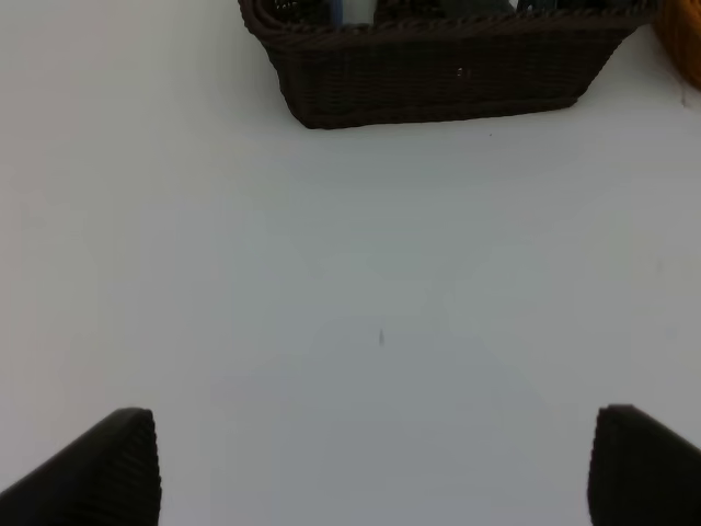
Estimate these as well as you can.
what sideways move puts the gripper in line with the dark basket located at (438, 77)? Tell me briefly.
Around 0.060 meters right.
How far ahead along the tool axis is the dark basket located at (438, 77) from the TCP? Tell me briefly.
0.410 meters in the pointing direction.
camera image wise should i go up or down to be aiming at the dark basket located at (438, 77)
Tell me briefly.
It's up.
